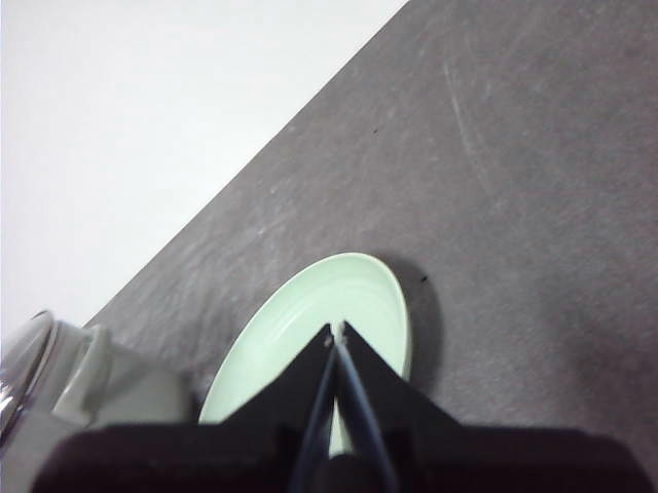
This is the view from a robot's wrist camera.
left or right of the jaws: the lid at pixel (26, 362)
My answer: left.
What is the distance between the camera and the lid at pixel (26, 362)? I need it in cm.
About 33.8 cm from the camera.
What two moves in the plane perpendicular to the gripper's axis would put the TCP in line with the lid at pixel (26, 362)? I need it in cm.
Move the gripper 22.6 cm left and 12.9 cm down.
